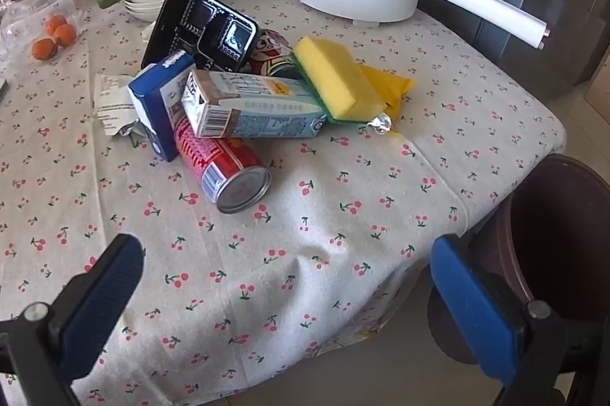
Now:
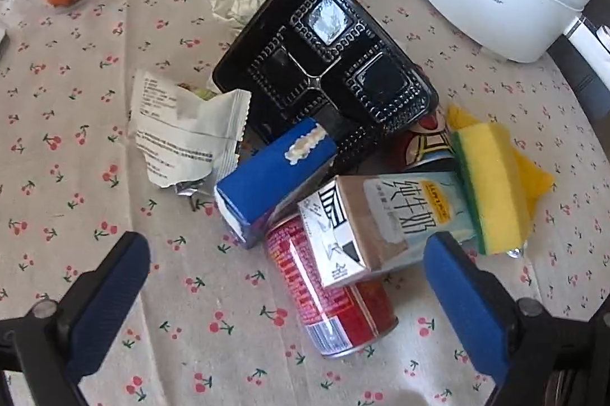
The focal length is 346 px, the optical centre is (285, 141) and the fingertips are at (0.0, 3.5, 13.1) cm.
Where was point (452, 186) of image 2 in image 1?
[298, 85]
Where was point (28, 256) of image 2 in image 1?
[25, 198]
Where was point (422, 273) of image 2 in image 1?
[295, 151]
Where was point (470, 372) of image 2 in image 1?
[363, 222]
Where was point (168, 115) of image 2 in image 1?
[114, 89]
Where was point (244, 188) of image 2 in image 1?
[142, 88]
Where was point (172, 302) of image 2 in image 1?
[119, 201]
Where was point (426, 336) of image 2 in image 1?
[308, 195]
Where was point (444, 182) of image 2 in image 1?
[289, 82]
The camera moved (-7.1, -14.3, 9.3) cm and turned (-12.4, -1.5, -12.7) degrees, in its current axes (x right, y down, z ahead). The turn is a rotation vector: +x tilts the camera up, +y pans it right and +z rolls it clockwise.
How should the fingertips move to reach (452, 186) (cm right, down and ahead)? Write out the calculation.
Match in image 1: (298, 85)
Lens distortion: noticeable, but triangulation still works here
With the camera's turn undone = (298, 85) rotated by (12.4, 1.5, 12.7) degrees = (329, 10)
Shift in y = 10 − 186 = -176 px
Pixels from centre = 10 − 141 = -131 px
Depth = (focal length × move down − pixels from centre × move ahead) / shift = (346 × (-14.3) − (-131) × 9.3) / (-176) = (-4947.8 − (-1218.3)) / (-176) = -3729.5 / (-176) = 21.2 cm
Right of the camera ≈ 11.2 cm
Down from the camera ≈ 3.0 cm
Offset = (right, down, depth) − fingertips = (11.2, 3.0, 21.2) − (0.0, 3.5, 13.1) = (11.2, -0.5, 8.1) cm
If I closed now, would that point be between the fingertips? no
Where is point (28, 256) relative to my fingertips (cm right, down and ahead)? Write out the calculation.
Match in image 1: (25, 198)
Lens distortion: too large to triangulate
Estimated depth ≈ 18.6 cm
Right of the camera ≈ -18.4 cm
Down from the camera ≈ 8.3 cm
Offset = (right, down, depth) − fingertips = (-18.4, 8.3, 18.6) − (0.0, 3.5, 13.1) = (-18.4, 4.8, 5.5) cm
If I closed now, would that point be between the fingertips? no
